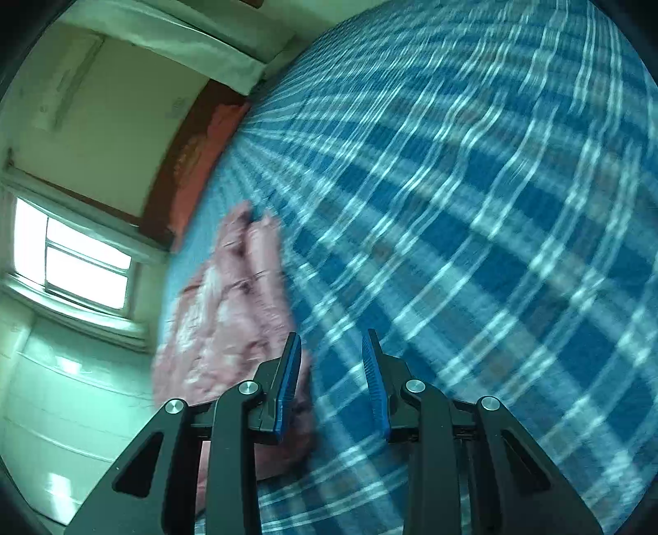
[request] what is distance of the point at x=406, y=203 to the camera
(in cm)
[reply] 14.4 centimeters
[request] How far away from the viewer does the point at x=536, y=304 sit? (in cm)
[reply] 7.5 centimeters
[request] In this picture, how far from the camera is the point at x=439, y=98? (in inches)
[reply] 5.7 inches
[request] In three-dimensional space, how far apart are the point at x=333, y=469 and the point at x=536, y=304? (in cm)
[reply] 13.6 centimeters
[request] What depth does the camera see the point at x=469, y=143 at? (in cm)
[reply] 11.7 centimeters
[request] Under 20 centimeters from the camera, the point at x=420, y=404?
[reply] yes
